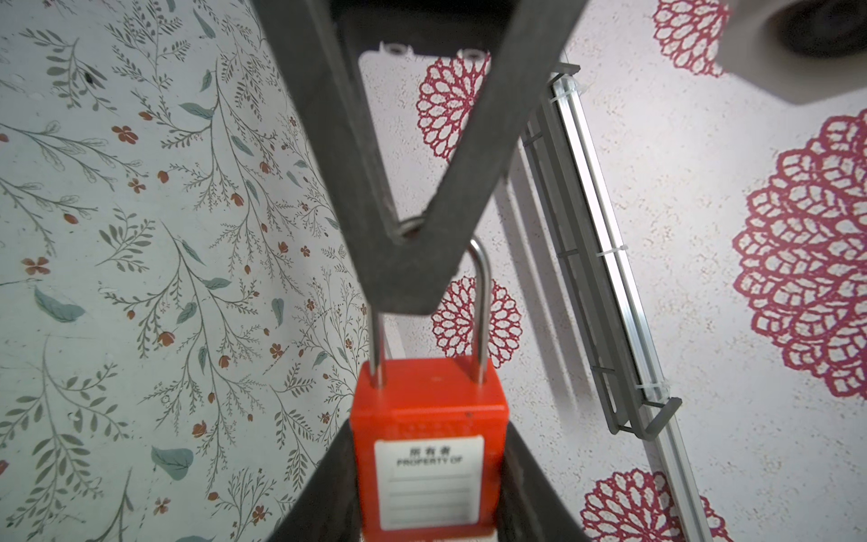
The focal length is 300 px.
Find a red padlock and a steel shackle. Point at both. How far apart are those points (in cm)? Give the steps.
Red padlock: at (429, 399), depth ≈ 7.4 cm
Steel shackle: at (483, 305), depth ≈ 7.2 cm
Offset in the image plane ≈ 2.5 cm
Depth offset = 7.4 − 7.2 = 0.2 cm
Total distance = √(offset in the image plane² + depth offset²) = √(2.5² + 0.2²) = 2.5 cm
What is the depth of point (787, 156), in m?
0.413
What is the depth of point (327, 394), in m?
0.402
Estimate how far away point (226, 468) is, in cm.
26.9
